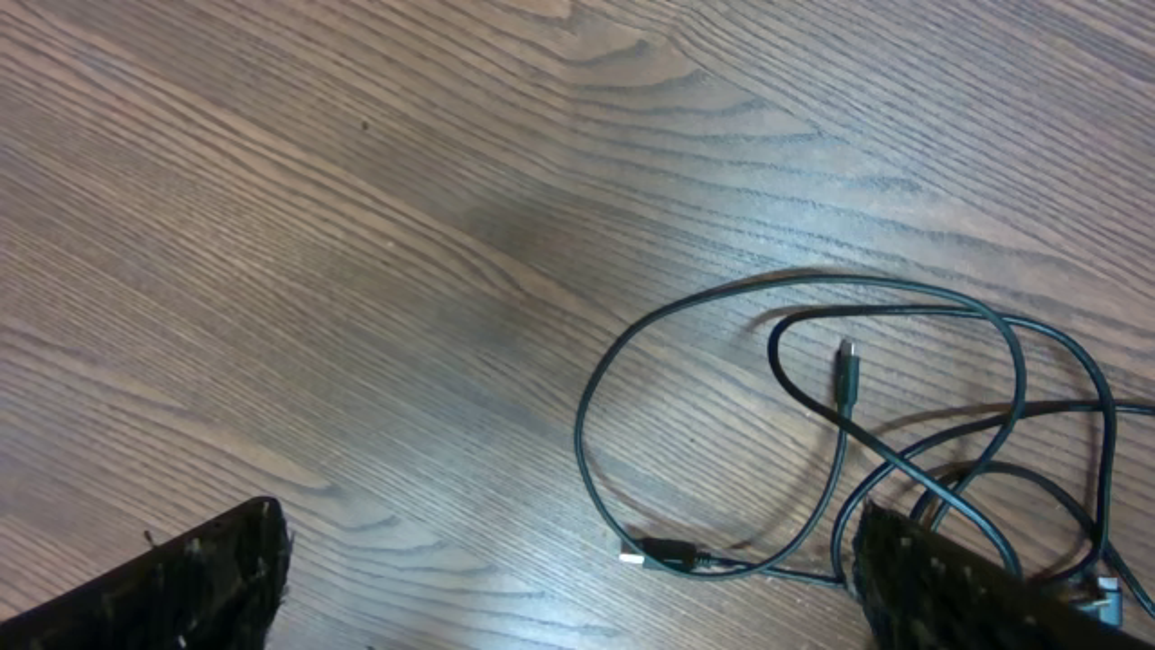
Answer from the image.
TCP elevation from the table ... 0.209 m
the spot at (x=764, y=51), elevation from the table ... 0.000 m
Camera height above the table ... 0.297 m
